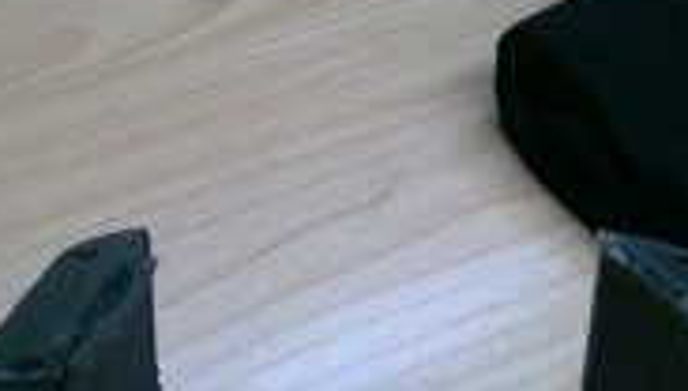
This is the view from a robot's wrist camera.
If I'm looking through this camera, how far away is the spot at pixel (103, 351)?
A. 7.6 cm
B. 5.3 cm
A.
i need the depth for the spot at pixel (1, 238)
A. 18.7 cm
B. 93.9 cm
C. 32.0 cm
D. 54.8 cm
A.
what is distance of the spot at pixel (426, 186) to the camera
A. 46.1 cm
B. 22.7 cm
B.
How far is it from the spot at pixel (122, 250) over to the spot at pixel (313, 92)?
A. 16.2 cm
B. 7.4 cm
A.
Tell me the distance from the viewpoint to the spot at pixel (122, 250).
A. 13.4 cm
B. 8.9 cm
C. 5.9 cm
B.
Tell me how far into the scene the spot at pixel (486, 268) sits, measured from the camera.
A. 4.4 cm
B. 21.1 cm
C. 9.6 cm
B.
depth of the spot at pixel (460, 110)
A. 5.3 cm
B. 9.0 cm
C. 15.0 cm
D. 25.3 cm
D.
